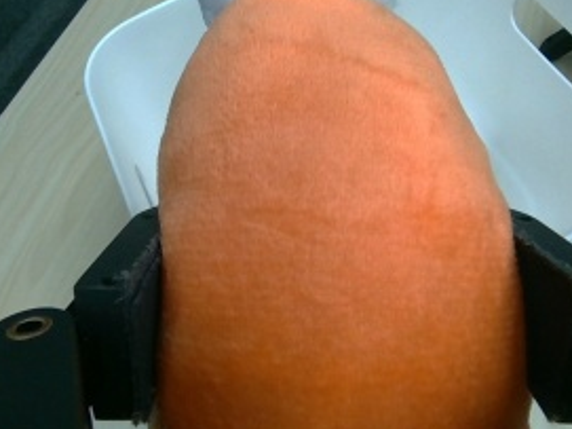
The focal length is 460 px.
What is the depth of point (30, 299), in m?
0.324
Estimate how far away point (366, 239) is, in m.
0.069
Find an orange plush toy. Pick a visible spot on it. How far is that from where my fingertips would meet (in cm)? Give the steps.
Where the fingertips would meet: pixel (328, 235), depth ≈ 11.4 cm
Orange plush toy: pixel (342, 343), depth ≈ 6.5 cm
Forward = object depth - fingertip depth = 6.5 - 11.4 = -4.9 cm
Right of the fingertips ≈ -0.2 cm
Down from the fingertips ≈ 1.2 cm
Distance = sqrt(forward^2 + right^2 + down^2) = sqrt((-4.9)^2 + (-0.2)^2 + 1.2^2) = 5.0 cm
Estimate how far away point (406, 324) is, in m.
0.068
